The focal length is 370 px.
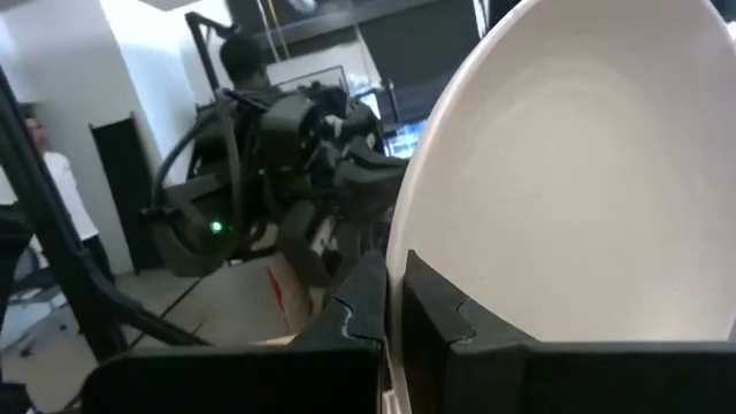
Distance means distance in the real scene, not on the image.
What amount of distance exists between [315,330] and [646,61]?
16.3 cm

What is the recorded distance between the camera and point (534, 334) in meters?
0.142

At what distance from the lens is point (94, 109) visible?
3.569 meters

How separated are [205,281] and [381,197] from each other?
3475 mm

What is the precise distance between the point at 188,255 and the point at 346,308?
258 millimetres

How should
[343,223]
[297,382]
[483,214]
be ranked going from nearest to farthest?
[297,382]
[483,214]
[343,223]

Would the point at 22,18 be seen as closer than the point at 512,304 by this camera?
No

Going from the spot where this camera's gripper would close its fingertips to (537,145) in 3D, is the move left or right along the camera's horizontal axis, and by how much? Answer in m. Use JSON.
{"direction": "right", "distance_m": 0.053}

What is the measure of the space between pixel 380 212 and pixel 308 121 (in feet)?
0.311

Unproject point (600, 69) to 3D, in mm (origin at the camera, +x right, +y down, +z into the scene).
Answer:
(91, -51, 141)

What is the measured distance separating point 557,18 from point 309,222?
19.3 centimetres

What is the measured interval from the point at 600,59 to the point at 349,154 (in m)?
0.207

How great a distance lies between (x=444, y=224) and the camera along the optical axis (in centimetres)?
11.9

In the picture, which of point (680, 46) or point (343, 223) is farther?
point (343, 223)

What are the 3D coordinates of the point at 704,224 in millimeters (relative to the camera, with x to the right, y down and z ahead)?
(150, 10, 163)

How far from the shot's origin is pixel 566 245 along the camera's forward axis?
5.72 inches

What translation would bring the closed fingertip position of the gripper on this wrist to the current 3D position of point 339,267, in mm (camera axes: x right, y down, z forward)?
(-30, 31, 178)

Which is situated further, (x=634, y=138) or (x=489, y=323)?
(x=634, y=138)

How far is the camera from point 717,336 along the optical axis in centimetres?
16.1

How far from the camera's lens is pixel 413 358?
80 millimetres

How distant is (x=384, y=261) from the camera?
0.314 feet

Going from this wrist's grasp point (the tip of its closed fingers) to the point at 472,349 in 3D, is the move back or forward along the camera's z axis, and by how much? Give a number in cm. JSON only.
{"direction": "back", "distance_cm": 5.4}

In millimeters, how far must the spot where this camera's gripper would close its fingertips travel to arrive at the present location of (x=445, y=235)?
20

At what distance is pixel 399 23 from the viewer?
4.016 meters

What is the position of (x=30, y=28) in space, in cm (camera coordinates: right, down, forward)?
(-309.1, -161.9, 341.2)

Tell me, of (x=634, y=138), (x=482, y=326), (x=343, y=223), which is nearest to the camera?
(x=482, y=326)

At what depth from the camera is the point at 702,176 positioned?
161 mm
